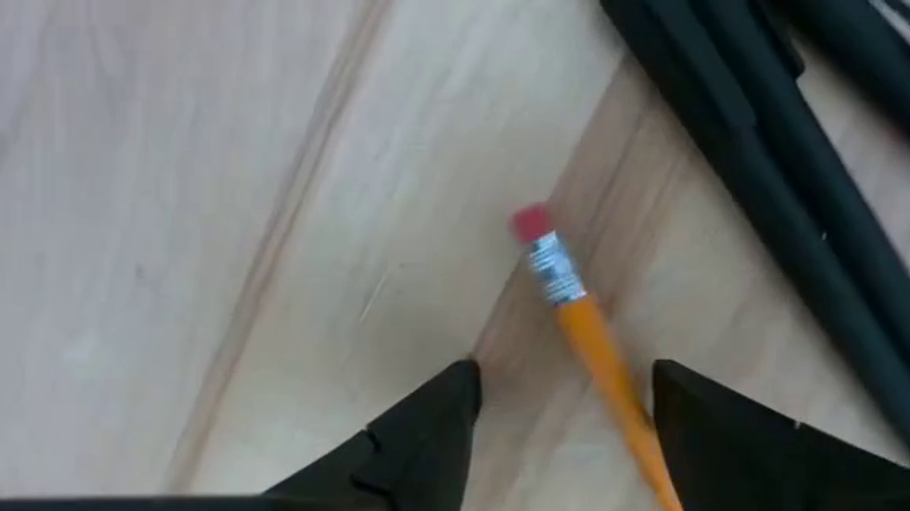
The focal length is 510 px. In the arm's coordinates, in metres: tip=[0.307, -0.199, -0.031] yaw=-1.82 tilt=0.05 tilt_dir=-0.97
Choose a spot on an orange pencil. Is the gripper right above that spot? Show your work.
Orange pencil: pixel (607, 371)
Where the gripper would land: (556, 378)
Error right in the image ≈ 0.003 m
Error up in the image ≈ 0.017 m
Image right, in the arm's axes = (cos(yaw), sin(yaw)) = (cos(-1.82), sin(-1.82)) = (-0.247, -0.969)
Image up, in the arm's axes = (-sin(yaw), cos(yaw)) = (0.969, -0.247)
Move = error right × image right + error up × image up = 0.003 × (-0.247, -0.969) + 0.017 × (0.969, -0.247) = (0.016, -0.007) m
Goal = tip + move = (0.307, -0.199) + (0.016, -0.007) = (0.323, -0.206) m
Distance to move = √(0.016² + (-0.007)²) = 0.017 m
Lined up (within 0.02 m)? 0.017 < 0.02, so yes
